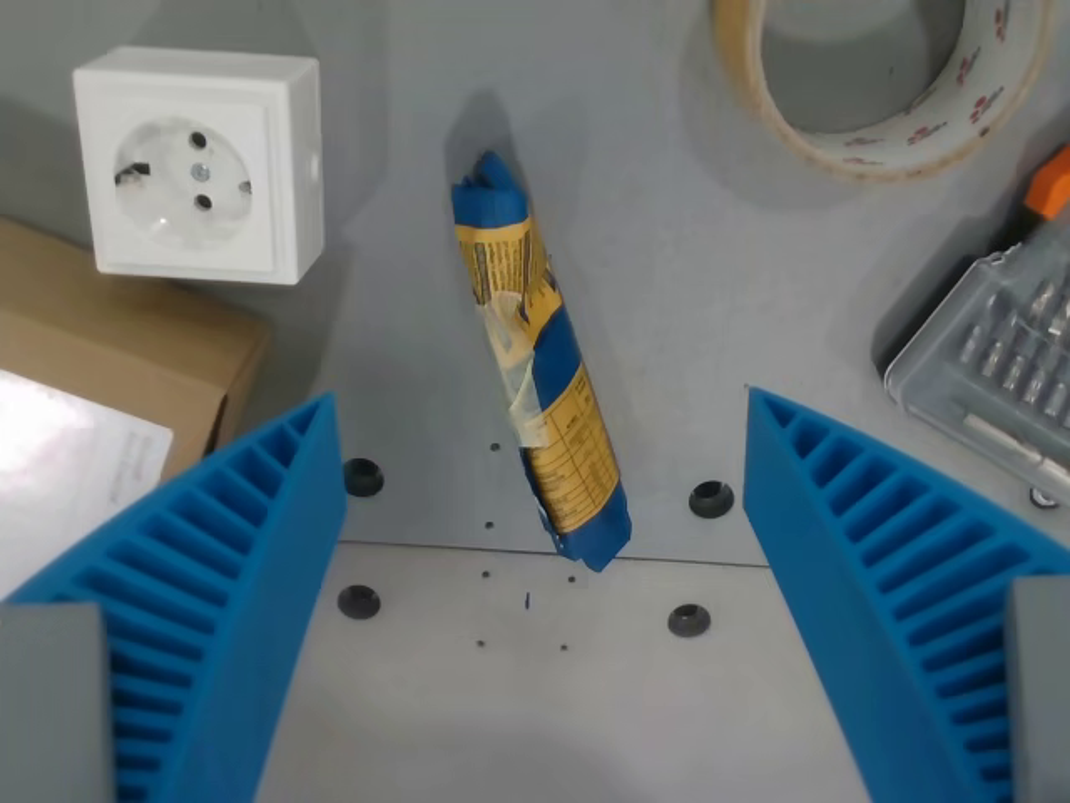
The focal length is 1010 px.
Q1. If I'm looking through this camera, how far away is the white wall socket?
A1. Looks like 314 millimetres.

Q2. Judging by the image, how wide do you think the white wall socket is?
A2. I'd say 69 millimetres.

